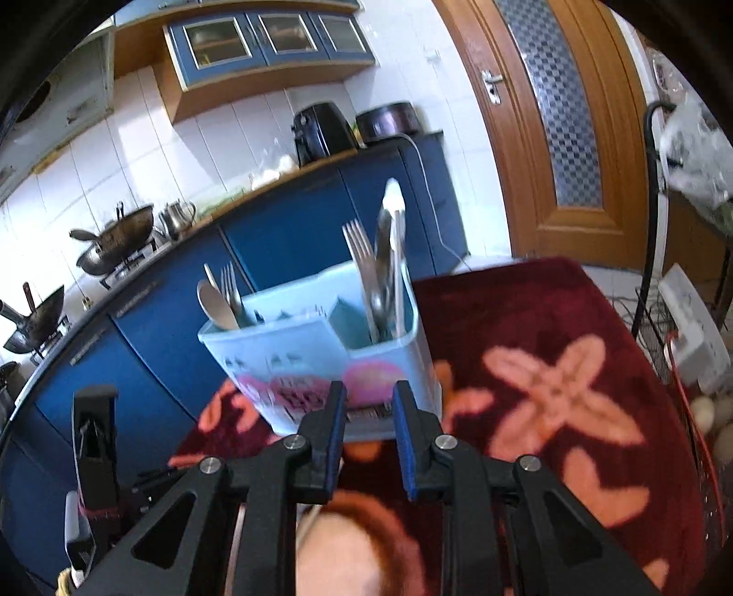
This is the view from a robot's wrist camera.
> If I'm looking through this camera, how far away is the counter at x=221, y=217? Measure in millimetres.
642 millimetres
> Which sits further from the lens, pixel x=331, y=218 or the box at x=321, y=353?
Pixel x=331, y=218
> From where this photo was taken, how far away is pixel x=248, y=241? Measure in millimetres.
723 millimetres
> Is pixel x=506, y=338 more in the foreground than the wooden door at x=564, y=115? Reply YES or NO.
YES
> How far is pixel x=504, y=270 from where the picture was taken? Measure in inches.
15.6 inches
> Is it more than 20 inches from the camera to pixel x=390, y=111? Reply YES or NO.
YES
